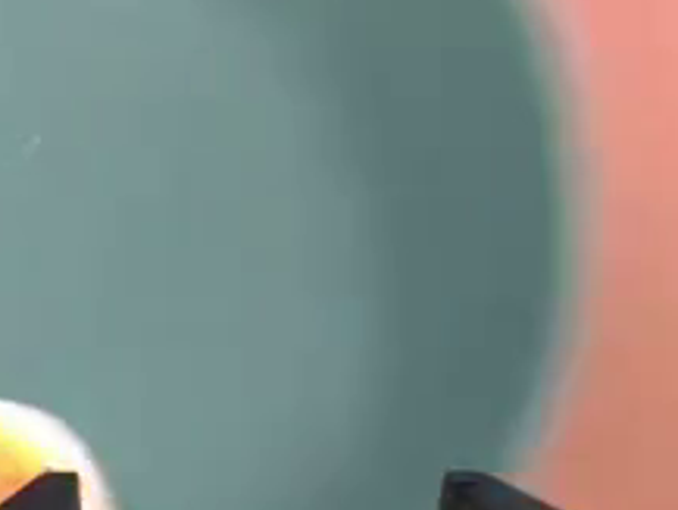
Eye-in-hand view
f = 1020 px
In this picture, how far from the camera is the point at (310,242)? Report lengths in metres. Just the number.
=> 0.186
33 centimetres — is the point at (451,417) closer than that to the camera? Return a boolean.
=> True
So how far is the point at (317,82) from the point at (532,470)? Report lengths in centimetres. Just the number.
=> 7.9
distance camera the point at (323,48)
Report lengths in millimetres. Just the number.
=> 193
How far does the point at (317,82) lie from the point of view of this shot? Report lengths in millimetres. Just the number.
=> 193
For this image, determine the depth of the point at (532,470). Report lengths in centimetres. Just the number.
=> 17.5
